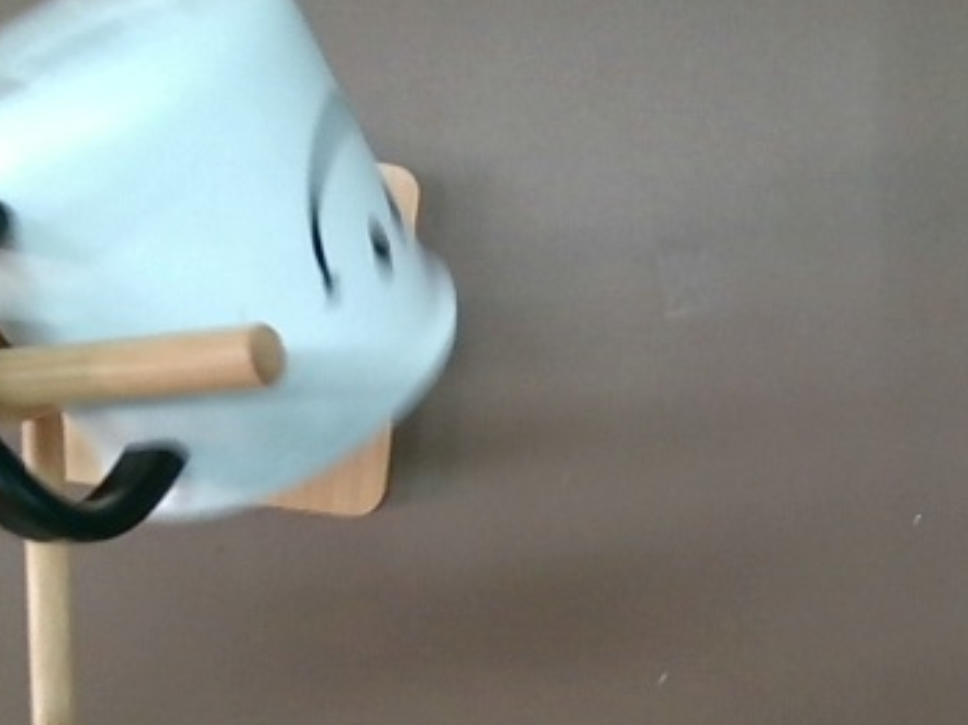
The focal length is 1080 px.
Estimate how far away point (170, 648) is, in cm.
51.0
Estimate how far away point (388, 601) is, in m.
0.511
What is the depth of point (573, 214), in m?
0.487
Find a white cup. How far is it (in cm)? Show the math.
Pixel: (156, 120)
Endpoints: (12, 339), (358, 131)
Apparent size = sqrt((358 - 12)**2 + (339 - 131)**2) = 404 px
Actual size ~ 7.9 cm
Depth = focal length * actual size / apparent size = 1080 * 7.9 / 404 = 21.1 cm
